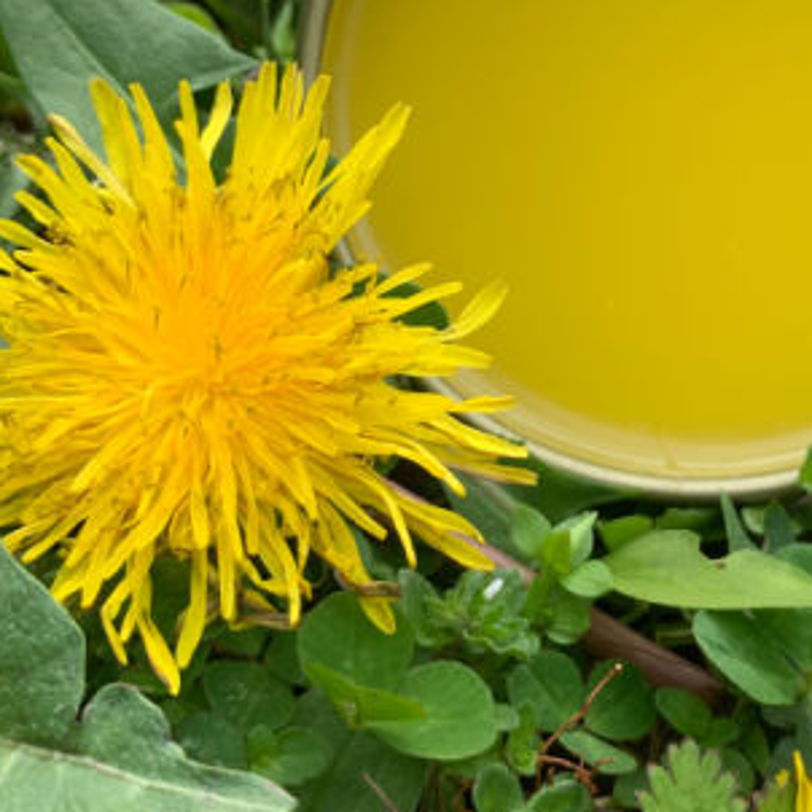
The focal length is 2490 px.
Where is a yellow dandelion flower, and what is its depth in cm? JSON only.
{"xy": [208, 367], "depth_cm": 17.4}
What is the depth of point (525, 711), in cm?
18.7
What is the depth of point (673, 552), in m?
0.189
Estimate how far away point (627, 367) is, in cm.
19.8
